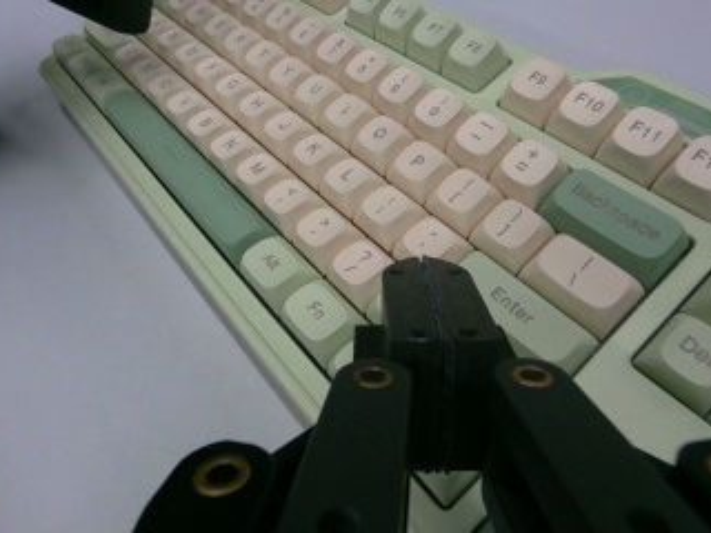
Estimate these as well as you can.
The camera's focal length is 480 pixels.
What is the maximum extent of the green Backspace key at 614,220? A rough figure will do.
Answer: about 0.04 metres
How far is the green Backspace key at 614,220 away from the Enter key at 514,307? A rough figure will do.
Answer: about 0.04 metres
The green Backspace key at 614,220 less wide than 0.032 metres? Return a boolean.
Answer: true
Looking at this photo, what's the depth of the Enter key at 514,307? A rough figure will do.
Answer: about 0.12 metres
